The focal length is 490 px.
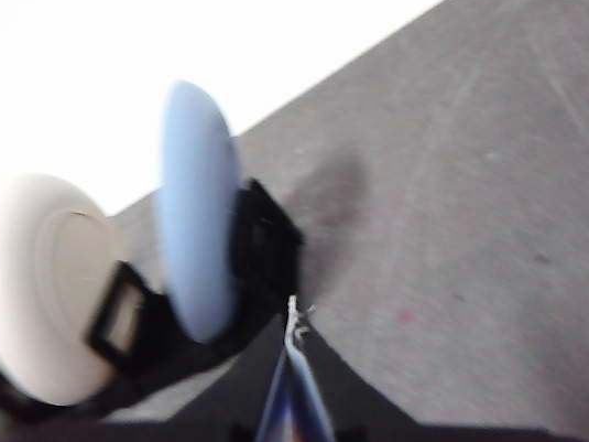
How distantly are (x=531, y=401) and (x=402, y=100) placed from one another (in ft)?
1.271

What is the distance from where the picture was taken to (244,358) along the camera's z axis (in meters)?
0.101

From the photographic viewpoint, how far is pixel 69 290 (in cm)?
39.8

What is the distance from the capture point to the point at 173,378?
417mm

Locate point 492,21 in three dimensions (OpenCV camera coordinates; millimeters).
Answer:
(223, -225, 569)

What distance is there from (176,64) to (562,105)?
1.762 feet

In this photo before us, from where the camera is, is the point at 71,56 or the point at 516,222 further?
the point at 71,56

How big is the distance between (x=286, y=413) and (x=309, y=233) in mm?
351

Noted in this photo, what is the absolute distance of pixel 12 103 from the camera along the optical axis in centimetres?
77.5

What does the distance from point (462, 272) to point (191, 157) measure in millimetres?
191

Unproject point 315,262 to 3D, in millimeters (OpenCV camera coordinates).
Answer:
(18, 36, 429)

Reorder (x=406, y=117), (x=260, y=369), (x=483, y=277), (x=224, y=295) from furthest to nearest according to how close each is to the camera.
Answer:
(x=406, y=117)
(x=224, y=295)
(x=483, y=277)
(x=260, y=369)

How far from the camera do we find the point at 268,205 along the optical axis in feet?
1.422

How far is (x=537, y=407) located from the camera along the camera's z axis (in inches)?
9.36

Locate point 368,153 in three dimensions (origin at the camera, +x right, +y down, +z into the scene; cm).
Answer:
(7.6, -7.0, 51.6)

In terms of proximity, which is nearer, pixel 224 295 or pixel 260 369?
pixel 260 369

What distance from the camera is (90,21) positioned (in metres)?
0.701

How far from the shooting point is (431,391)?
27.7cm

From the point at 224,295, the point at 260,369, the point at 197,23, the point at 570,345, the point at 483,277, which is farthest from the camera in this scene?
the point at 197,23

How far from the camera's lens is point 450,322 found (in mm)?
302

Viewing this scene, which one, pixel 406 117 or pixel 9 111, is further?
pixel 9 111

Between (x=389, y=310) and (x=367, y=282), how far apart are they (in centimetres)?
3.8

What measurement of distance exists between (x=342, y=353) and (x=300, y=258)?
5.11 inches
